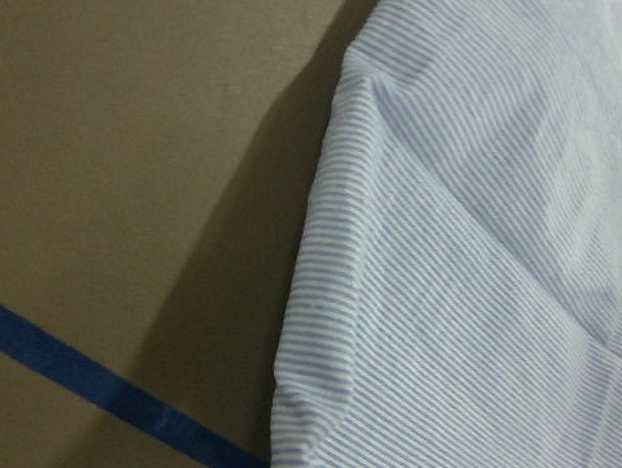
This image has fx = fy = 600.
Let me know the depth of the spot at pixel (340, 150).
About 7.7 inches.
What's the depth of the spot at pixel (55, 234) in this frame?
About 6.0 inches.
how far away is the spot at pixel (253, 24) from the camera in this shot
About 7.2 inches.
What's the depth of the spot at pixel (582, 56) in this frame?
About 10.3 inches.
Depth estimate for the spot at pixel (81, 360), please.
About 6.3 inches.
What distance is the spot at pixel (526, 121) from the camera at?
About 9.4 inches.
